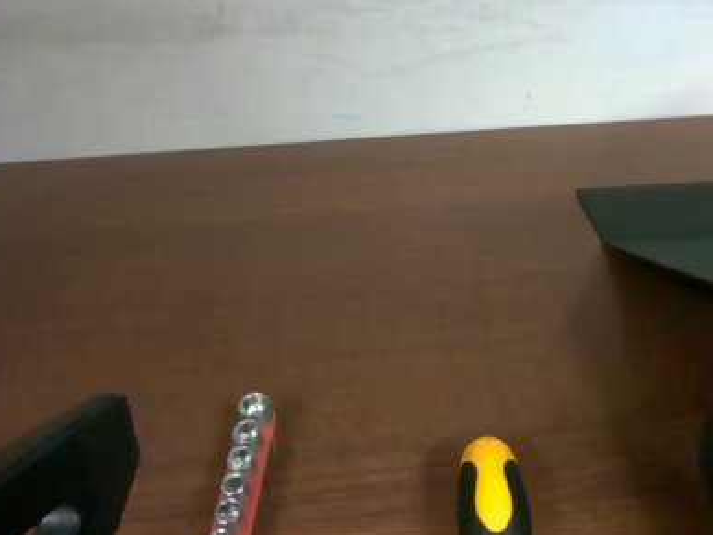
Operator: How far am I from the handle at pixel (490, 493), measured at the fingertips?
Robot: 16.2 cm from the fingertips.
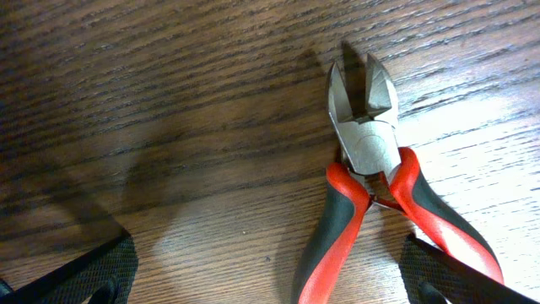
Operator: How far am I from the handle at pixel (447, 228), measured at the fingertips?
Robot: 5.6 cm from the fingertips.
